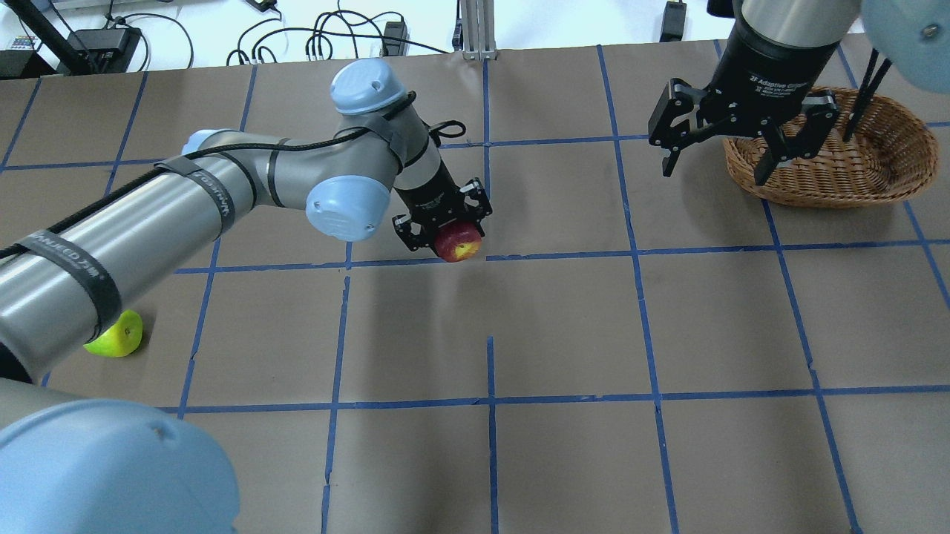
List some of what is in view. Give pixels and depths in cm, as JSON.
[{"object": "green apple", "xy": [123, 338], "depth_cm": 80.7}, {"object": "red yellow apple", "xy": [458, 241], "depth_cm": 77.3}, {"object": "aluminium frame post", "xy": [479, 16], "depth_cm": 97.1}, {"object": "woven wicker basket", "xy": [890, 153], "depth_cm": 90.6}, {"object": "black power adapter", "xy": [674, 20], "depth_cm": 115.5}]
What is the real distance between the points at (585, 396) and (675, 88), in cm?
48.0
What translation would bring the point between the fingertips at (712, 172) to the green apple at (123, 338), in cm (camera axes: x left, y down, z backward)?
79.3, 20.9, -27.1
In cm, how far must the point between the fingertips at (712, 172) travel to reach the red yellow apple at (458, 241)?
36.5
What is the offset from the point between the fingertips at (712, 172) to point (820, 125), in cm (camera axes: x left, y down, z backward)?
-5.5, -2.5, 8.6
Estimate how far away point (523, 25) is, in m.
1.217
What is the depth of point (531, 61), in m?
1.055
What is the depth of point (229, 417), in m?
0.797
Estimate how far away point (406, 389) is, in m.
0.799
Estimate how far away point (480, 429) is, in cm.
76.9
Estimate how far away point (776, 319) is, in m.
0.816
